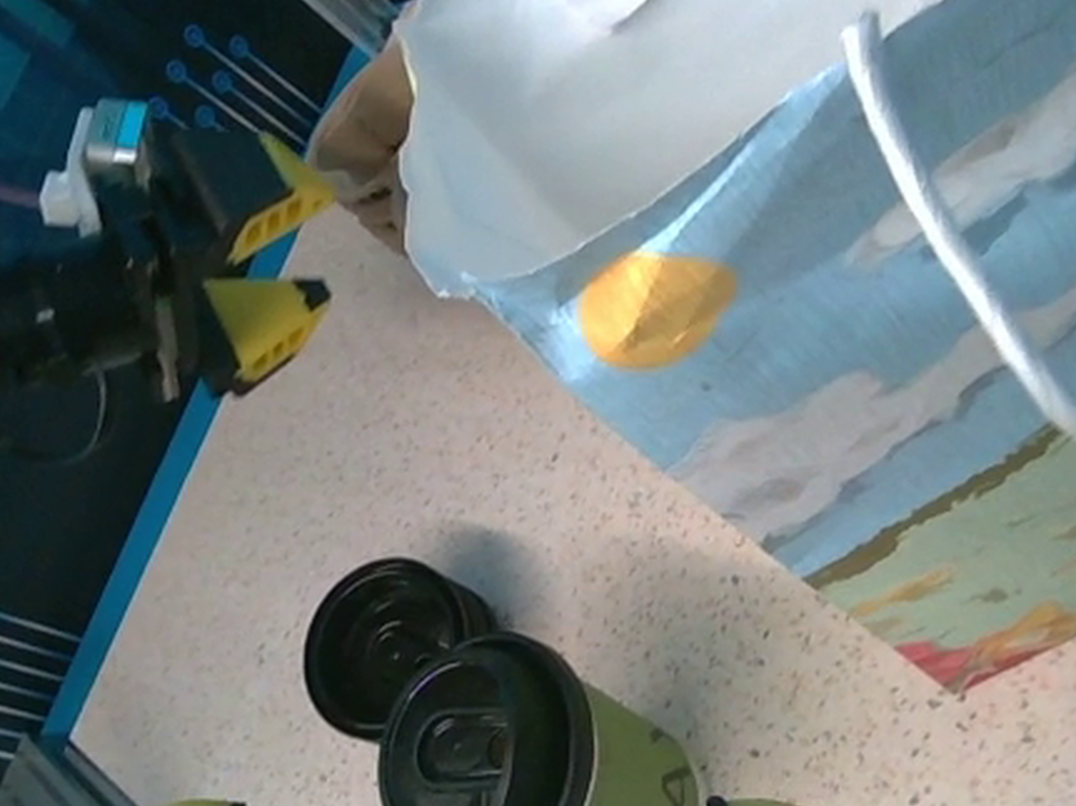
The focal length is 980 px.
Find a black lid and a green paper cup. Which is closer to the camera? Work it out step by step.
Black lid: pixel (393, 615), depth ≈ 49.6 cm
Green paper cup: pixel (520, 782), depth ≈ 30.5 cm
Depths: 30.5 < 49.6
Closer to the camera: green paper cup
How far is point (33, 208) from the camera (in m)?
0.783
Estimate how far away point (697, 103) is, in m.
0.268
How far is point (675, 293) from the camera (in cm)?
17.4
